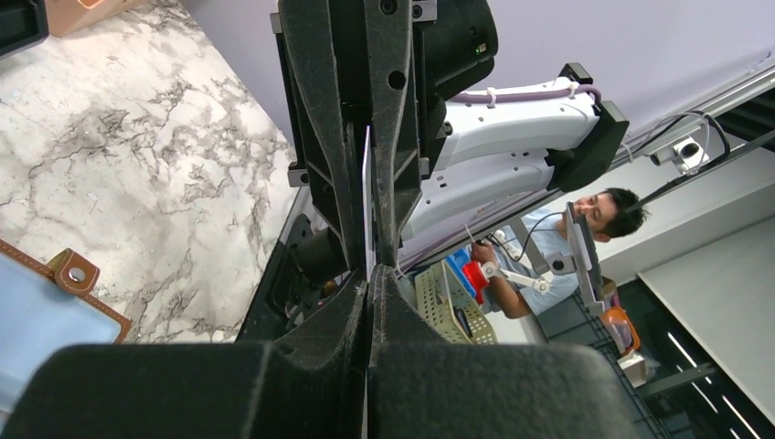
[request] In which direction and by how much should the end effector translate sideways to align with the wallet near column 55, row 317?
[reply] 0.188 m to the left
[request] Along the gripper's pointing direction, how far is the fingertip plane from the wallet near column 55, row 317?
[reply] roughly 0.024 m
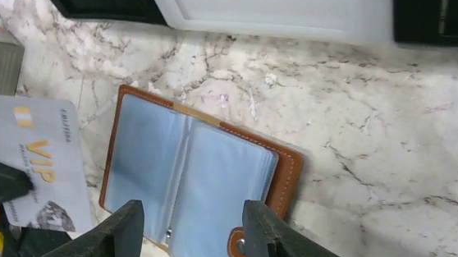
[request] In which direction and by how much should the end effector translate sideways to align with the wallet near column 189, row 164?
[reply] 0.006 m to the left
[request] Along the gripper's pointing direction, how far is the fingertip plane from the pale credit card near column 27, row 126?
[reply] roughly 0.048 m
